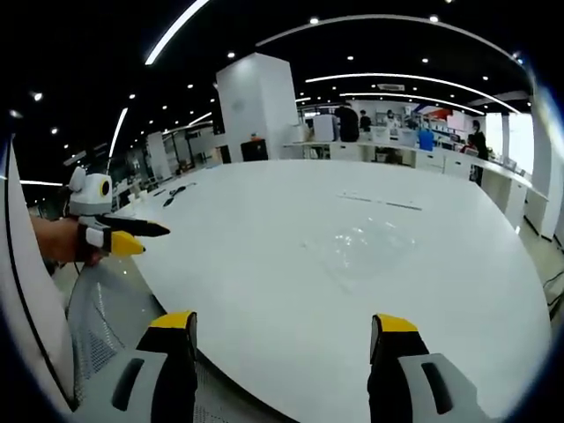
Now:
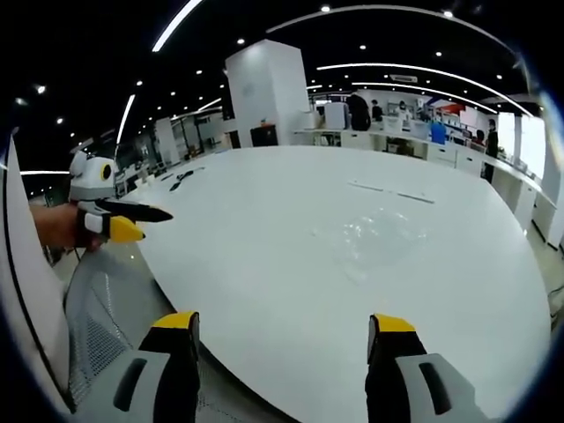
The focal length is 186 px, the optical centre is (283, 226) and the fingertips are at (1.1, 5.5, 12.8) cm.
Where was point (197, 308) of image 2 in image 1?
[195, 309]
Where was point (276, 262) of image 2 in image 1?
[269, 273]
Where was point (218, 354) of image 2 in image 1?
[216, 361]
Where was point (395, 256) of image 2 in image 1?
[385, 263]
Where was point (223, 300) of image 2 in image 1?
[219, 309]
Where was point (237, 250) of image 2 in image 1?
[231, 263]
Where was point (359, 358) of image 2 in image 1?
[355, 361]
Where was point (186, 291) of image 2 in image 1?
[183, 302]
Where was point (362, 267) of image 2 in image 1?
[353, 275]
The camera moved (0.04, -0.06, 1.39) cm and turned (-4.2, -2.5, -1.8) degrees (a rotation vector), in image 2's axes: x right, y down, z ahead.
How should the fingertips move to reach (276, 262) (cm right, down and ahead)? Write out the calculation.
Same point in image 1: (269, 273)
Lens distortion: small
Without the rotation = (269, 273) rotated by (4.2, 2.5, 1.8) degrees = (276, 258)
Parallax in y = 258 - 262 = -4 px, too small to triangulate
Depth by eye: about 32.6 cm
Right of the camera = (x - centre x) * depth / focal length = (276 - 283) * 32.6 / 186 = -1.2 cm
Down from the camera = (y - centre y) * depth / focal length = (262 - 226) * 32.6 / 186 = 6.3 cm
From the fingertips = (right, down, depth) - fingertips = (-1.2, 6.3, 32.6) - (1.1, 5.5, 12.8) = (-2.3, 0.8, 19.8) cm
Would closing now pinch that exact spot? no
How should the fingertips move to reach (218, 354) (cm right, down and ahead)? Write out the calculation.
Same point in image 1: (216, 361)
Lens distortion: too large to triangulate
Depth by eye: about 18.8 cm
Right of the camera: about -8.4 cm
Down from the camera: about 16.6 cm
From the fingertips = (right, down, depth) - fingertips = (-8.4, 16.6, 18.8) - (1.1, 5.5, 12.8) = (-9.5, 11.1, 6.0) cm
Would closing now pinch that exact spot? no
